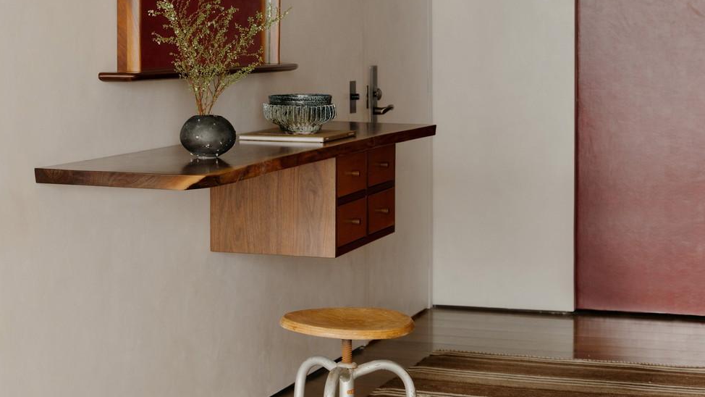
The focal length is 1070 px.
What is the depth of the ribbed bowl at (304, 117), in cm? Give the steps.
Opposite edges: (264, 115), (335, 116)
Physical size ≈ 19.6 cm
Size in pixels = sqrt((335 - 264)^2 + (116 - 115)^2) = 71 px
Depth = focal length * physical size / size in pixels = 1070 * 19.6 / 71 = 295.4 cm
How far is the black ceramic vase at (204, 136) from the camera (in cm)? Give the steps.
Opposite edges: (179, 136), (236, 136)
Physical size ≈ 13.0 cm
Size in pixels = 236 - 179 = 57 px
Depth = focal length * physical size / size in pixels = 1070 * 13.0 / 57 = 244.0 cm
